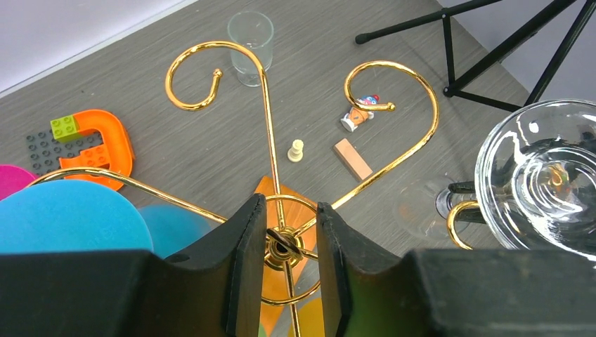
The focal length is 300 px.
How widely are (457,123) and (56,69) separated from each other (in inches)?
28.38

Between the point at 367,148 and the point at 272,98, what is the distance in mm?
190

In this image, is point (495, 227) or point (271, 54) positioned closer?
point (495, 227)

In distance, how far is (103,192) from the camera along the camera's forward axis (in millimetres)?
133

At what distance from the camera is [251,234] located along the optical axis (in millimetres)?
95

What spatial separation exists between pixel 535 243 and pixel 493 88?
2.001 ft

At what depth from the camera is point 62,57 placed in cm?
51.8

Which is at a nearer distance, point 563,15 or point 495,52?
point 495,52

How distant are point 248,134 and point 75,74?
0.313m

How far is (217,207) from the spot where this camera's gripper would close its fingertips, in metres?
0.352

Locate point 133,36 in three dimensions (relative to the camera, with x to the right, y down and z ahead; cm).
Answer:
(-29.9, -24.2, 54.6)

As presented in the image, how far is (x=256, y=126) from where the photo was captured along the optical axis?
52.3cm

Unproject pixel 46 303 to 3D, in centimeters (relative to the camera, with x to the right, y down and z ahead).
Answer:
(-2.6, 1.4, 3.1)

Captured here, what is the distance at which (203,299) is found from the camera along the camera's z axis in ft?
0.168

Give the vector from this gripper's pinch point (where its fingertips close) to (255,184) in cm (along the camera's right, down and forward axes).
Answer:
(-6.5, 0.7, 34.4)

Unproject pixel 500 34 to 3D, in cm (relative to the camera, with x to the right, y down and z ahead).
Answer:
(41.0, -27.4, 60.8)

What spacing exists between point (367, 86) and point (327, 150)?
156mm

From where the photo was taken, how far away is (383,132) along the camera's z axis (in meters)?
0.547

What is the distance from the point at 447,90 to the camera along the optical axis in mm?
577

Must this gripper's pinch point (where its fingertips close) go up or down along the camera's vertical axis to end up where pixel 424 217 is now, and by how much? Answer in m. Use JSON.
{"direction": "down", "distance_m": 0.064}

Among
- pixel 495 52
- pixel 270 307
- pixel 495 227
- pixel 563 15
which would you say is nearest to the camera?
pixel 495 227

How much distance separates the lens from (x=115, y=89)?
0.513 m

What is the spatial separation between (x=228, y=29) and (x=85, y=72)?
0.913ft

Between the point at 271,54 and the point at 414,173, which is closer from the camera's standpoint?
the point at 271,54

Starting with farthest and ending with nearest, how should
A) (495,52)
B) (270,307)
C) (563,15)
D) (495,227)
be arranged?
(563,15) → (495,52) → (270,307) → (495,227)

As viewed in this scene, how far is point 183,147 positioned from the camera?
1.633ft

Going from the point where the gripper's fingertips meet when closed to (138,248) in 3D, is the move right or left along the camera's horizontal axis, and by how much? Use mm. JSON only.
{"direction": "left", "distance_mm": 66}
